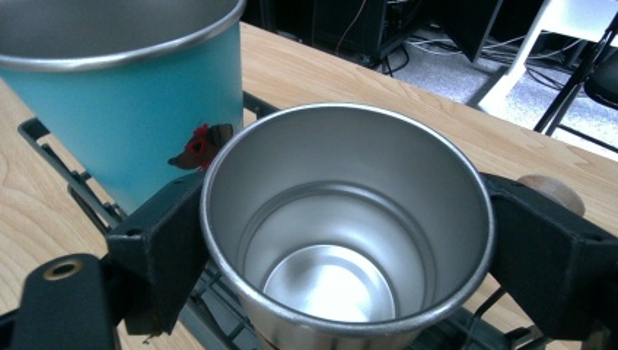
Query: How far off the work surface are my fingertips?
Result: The drop is 11.0 centimeters.
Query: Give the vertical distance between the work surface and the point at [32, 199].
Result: It's 0.0 centimeters up.
